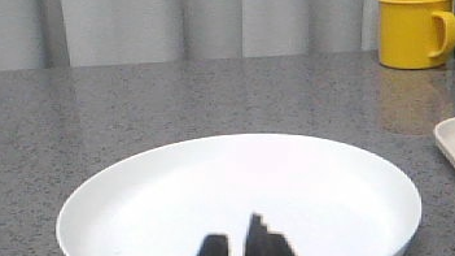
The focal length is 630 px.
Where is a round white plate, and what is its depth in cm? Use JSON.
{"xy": [240, 208], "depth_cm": 36.6}
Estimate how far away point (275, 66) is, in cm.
67.4
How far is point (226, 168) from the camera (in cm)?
40.9
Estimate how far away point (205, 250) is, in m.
0.11
